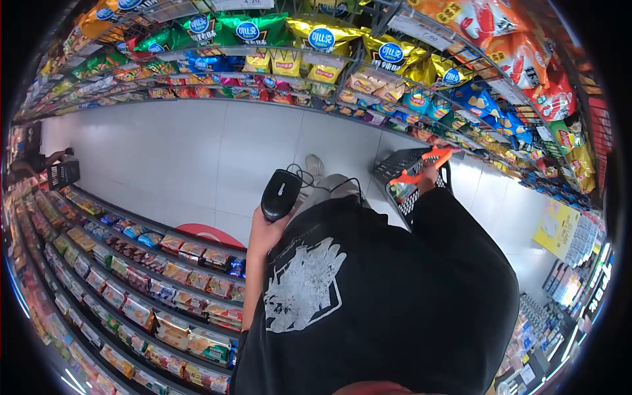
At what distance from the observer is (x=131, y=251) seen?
1.084 metres

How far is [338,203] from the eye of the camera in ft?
1.717

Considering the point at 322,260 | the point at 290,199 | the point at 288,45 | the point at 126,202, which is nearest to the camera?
the point at 322,260

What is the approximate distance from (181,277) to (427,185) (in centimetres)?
154.1

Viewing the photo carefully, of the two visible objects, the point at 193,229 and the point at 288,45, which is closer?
the point at 288,45

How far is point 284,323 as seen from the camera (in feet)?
0.793

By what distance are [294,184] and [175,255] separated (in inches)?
56.32

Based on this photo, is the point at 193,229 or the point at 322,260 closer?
the point at 322,260

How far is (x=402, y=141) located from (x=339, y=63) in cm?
104.1

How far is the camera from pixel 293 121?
137.9 centimetres

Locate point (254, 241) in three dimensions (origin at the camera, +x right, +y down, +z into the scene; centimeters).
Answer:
(-11.7, 9.6, 41.5)

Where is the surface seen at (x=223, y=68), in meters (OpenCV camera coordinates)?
(-0.330, -0.495, 0.618)

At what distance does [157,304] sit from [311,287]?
1364 millimetres

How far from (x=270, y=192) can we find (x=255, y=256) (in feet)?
0.473

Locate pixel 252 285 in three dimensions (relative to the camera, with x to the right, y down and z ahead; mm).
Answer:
(-127, 199, 408)

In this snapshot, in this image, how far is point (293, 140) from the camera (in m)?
1.403

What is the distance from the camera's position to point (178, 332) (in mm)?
759

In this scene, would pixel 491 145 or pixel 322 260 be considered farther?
pixel 491 145

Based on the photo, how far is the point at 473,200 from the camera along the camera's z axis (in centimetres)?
148.4

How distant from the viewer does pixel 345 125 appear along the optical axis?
1355 mm

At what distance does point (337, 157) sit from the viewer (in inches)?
56.43

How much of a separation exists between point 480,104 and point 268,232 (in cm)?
63.6

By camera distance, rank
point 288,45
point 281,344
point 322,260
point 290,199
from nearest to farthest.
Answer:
point 281,344 → point 322,260 → point 290,199 → point 288,45
